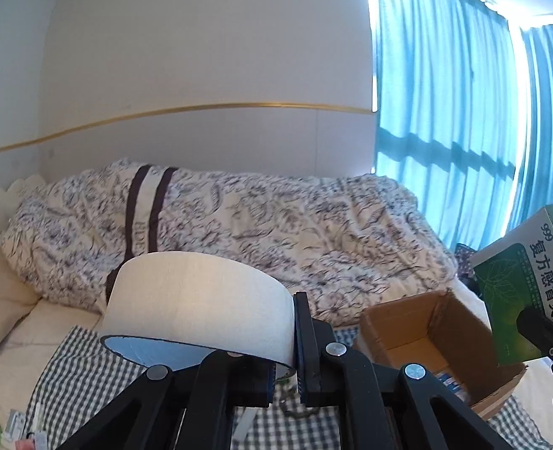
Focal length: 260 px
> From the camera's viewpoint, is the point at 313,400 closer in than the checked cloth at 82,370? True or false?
true
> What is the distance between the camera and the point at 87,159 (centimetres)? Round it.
about 115 centimetres
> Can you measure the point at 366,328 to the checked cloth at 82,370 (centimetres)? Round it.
about 63 centimetres
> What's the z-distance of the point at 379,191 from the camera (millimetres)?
about 854 millimetres
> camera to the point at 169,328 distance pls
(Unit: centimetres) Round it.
about 7 centimetres
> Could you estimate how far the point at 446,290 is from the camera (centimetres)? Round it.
about 46 centimetres
